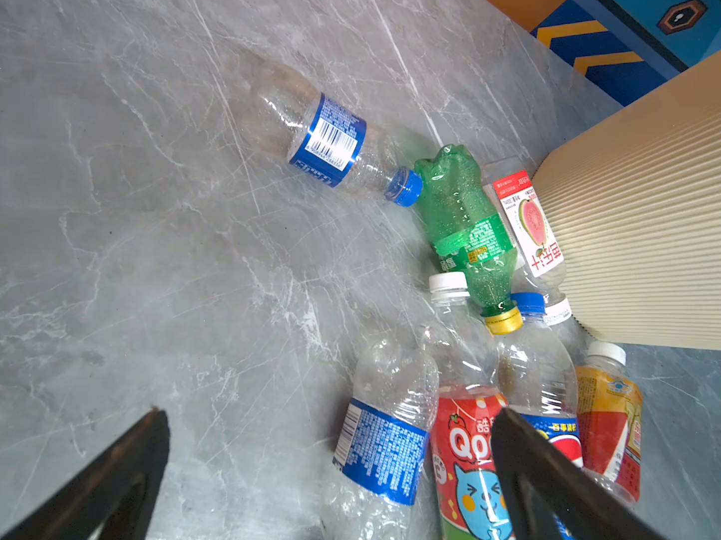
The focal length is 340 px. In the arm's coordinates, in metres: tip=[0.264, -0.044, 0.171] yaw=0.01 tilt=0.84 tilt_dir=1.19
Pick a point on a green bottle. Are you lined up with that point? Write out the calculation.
Green bottle: pixel (468, 236)
Spot straight below the gripper: (237, 382)
Error right in the image ~ 0.172 m
Error up in the image ~ 0.104 m
Image right, in the arm's axes = (cos(yaw), sin(yaw)) = (cos(0.01), sin(0.01)) = (1.000, 0.010)
Image up, in the arm's axes = (-sin(yaw), cos(yaw)) = (-0.010, 1.000)
Move = error right * image right + error up * image up = 0.172 * (1.000, 0.010) + 0.104 * (-0.010, 1.000) = (0.171, 0.106) m
Target = tip + move = (0.264, -0.044) + (0.171, 0.106) = (0.435, 0.062) m
Length of the move = sqrt(0.171**2 + 0.106**2) = 0.201 m
Lined up (within 0.02 m)? 0.201 >= 0.02, so no
